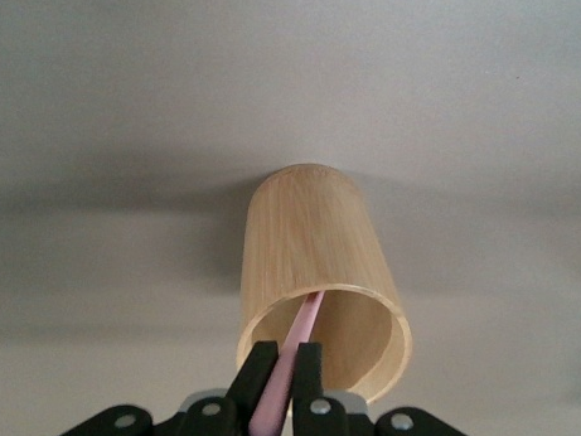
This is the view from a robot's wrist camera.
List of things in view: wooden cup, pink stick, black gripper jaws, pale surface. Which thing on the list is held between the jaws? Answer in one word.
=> Stick
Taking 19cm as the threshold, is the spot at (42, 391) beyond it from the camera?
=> Yes
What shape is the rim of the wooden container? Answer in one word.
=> Round
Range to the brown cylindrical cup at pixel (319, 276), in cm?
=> 20.4cm
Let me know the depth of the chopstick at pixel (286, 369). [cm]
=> 14.8cm
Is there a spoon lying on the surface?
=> No, there is no spoon in view.
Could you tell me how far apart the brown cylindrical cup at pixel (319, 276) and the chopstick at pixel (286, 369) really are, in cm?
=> 6.1cm
